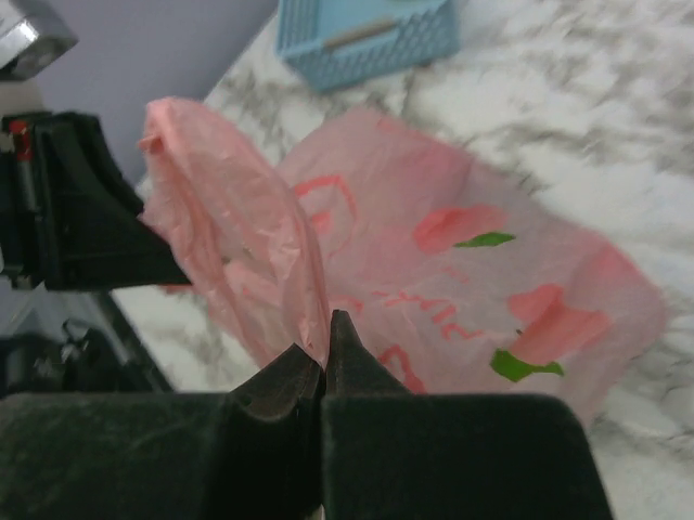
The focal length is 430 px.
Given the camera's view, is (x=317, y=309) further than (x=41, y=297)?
No

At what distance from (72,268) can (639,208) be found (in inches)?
16.78

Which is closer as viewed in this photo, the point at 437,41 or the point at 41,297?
the point at 437,41

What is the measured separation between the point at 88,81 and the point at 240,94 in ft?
0.681

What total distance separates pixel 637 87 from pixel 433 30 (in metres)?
0.207

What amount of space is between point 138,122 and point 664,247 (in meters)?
0.702

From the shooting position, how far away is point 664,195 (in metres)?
0.352

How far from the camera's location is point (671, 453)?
297mm

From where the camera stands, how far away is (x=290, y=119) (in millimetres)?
570

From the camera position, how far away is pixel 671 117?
1.213 feet

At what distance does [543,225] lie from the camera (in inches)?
14.78

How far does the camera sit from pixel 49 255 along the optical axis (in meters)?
0.240

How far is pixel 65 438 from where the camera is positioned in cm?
3.2

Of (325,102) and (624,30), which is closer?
(624,30)

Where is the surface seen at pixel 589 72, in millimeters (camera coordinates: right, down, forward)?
(236, -188, 415)

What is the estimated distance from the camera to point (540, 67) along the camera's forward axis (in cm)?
43.9

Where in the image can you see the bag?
[455,271]

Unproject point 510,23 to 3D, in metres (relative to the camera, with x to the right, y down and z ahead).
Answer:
(0.180, -0.269, 0.473)
